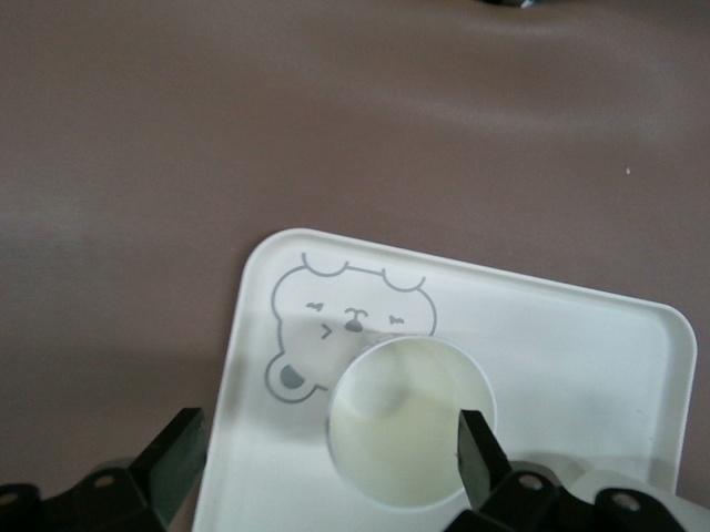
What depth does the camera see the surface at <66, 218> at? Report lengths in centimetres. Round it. 24 centimetres, roughly.
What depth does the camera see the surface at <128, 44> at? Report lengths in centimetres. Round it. 25 centimetres, roughly.
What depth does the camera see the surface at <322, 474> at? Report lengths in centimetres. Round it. 26 centimetres, roughly.
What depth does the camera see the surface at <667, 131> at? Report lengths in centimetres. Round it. 31 centimetres, roughly.
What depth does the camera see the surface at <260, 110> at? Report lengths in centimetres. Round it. 26 centimetres, roughly.
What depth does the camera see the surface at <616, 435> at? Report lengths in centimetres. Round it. 29 centimetres, roughly.
